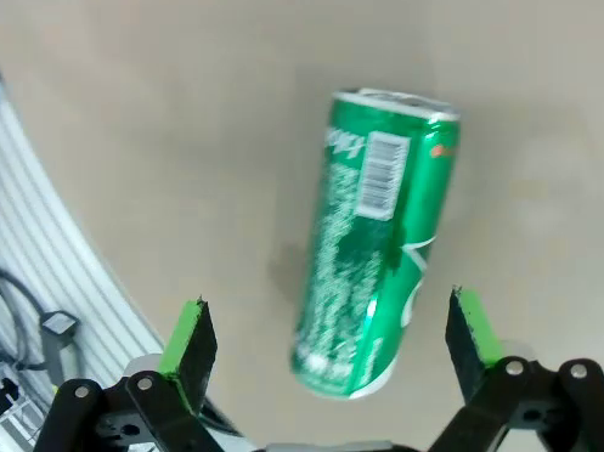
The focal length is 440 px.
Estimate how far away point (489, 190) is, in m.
0.195
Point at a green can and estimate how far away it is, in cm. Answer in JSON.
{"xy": [391, 141], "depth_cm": 15.1}
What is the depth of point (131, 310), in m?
0.447
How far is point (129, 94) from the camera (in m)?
0.229
